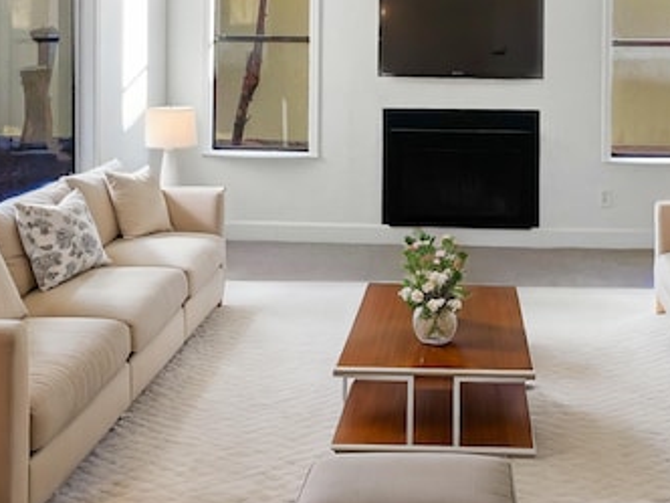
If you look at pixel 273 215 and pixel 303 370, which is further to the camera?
pixel 273 215

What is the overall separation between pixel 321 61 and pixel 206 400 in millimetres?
4750

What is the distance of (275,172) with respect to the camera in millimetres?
9689

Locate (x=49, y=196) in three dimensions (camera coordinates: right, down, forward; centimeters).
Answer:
(-136, -26, 598)

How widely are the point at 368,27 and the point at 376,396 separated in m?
5.03

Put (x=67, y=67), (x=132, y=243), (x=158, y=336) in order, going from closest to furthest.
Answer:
(x=158, y=336)
(x=132, y=243)
(x=67, y=67)

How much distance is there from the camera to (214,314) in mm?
6933

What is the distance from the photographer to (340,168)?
9589 mm

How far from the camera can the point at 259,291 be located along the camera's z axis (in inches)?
300

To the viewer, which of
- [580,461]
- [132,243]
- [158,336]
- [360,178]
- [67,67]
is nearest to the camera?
[580,461]

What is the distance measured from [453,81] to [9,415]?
6363mm

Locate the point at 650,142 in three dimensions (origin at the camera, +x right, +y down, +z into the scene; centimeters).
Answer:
(245, -85, 931)

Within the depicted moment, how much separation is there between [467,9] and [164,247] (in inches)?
152

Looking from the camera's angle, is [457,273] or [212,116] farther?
[212,116]

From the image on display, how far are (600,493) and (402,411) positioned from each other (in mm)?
990

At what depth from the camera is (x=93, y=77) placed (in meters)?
8.10

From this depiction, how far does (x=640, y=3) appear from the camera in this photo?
9211 millimetres

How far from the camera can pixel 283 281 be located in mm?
7955

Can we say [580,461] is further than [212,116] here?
No

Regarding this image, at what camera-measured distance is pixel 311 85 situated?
9507 millimetres

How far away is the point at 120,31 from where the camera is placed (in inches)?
336

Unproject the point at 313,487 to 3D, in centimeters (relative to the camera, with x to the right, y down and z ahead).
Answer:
(-5, 58, 303)

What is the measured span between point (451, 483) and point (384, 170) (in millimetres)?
6632
